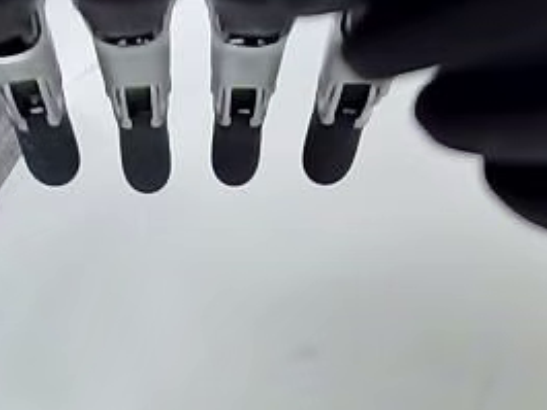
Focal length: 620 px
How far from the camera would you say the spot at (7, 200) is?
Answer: Around 57.4 centimeters
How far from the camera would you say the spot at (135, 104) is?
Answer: Around 14.2 centimeters
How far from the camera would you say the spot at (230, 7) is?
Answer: Around 9.5 centimeters
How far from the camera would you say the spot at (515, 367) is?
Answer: Around 20.4 centimeters
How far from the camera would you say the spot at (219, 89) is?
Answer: Around 15.3 centimeters
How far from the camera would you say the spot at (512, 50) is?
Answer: Around 6.5 centimeters
